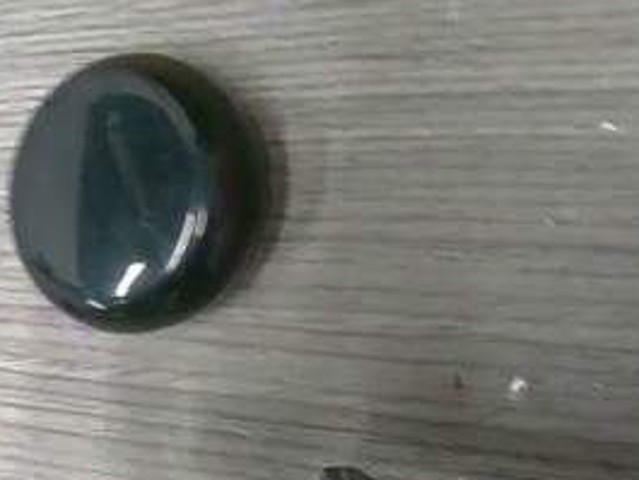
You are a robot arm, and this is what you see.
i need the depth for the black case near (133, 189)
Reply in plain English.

Maybe 0.158 meters.

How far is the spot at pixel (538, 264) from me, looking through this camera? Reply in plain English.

Maybe 0.155 meters.

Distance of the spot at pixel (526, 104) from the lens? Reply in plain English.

It's roughly 0.158 meters from the lens.

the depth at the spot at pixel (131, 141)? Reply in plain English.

About 0.159 meters.

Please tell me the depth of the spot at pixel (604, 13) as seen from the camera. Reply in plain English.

Roughly 0.156 meters from the viewpoint.

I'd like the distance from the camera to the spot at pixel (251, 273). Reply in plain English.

I'd estimate 0.171 meters.

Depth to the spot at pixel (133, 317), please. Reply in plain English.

I'd estimate 0.161 meters.

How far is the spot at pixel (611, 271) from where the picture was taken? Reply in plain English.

The depth is 0.151 meters.

